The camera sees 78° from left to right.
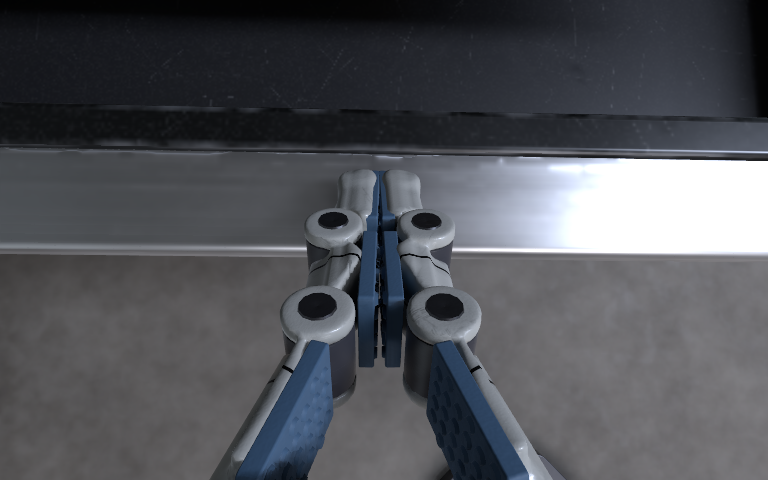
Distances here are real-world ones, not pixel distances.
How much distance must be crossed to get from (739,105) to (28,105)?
35.4 centimetres

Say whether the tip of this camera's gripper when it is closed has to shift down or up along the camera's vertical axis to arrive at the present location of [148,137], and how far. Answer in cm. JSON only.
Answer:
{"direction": "up", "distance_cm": 3.1}

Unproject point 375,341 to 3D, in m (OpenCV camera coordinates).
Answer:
(-0.002, 0.023, 0.108)

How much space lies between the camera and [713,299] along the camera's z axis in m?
1.11

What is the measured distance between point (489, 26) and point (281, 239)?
202 mm

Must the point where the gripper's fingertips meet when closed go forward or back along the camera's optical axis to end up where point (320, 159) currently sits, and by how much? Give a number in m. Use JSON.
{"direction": "forward", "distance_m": 0.022}

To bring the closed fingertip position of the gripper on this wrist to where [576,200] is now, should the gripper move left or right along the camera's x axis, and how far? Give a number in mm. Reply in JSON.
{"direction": "right", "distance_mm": 68}

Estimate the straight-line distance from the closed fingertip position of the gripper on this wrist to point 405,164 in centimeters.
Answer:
3.3

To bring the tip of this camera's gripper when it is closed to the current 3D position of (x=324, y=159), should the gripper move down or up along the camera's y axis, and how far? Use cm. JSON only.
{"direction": "up", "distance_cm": 2.4}

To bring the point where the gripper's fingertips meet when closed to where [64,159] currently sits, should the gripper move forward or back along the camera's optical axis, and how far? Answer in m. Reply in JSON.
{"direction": "forward", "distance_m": 0.019}

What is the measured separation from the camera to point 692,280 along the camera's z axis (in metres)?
1.12

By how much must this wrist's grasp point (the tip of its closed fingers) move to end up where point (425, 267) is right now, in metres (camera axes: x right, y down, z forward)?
(0.011, 0.010, -0.031)

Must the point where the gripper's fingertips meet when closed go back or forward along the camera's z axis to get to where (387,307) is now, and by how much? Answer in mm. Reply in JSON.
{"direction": "back", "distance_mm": 40}

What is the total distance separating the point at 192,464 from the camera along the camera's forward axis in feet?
3.40

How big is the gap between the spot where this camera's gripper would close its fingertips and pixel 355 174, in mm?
18

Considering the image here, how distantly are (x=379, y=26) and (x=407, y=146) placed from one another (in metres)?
0.15

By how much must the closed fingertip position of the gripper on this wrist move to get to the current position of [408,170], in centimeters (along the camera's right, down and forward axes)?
(1.0, -2.0, 2.3)

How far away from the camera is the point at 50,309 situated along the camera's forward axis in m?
1.06

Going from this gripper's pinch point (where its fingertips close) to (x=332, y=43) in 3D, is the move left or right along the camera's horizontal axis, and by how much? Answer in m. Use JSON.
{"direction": "left", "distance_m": 0.029}

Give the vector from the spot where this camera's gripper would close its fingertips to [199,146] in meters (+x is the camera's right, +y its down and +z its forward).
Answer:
(-0.061, -0.028, 0.019)
